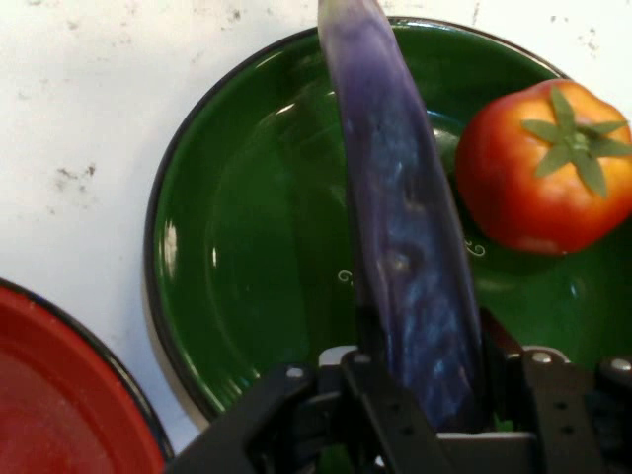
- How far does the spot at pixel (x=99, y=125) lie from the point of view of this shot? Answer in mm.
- Roughly 295 mm.
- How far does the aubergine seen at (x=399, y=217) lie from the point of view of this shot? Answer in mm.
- Roughly 173 mm.
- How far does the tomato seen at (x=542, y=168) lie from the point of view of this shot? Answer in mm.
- Roughly 233 mm.
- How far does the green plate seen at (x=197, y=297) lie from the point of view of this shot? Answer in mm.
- Roughly 250 mm.
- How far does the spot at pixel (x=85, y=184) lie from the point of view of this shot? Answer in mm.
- Roughly 284 mm.
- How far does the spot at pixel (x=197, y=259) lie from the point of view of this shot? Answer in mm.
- Roughly 257 mm.
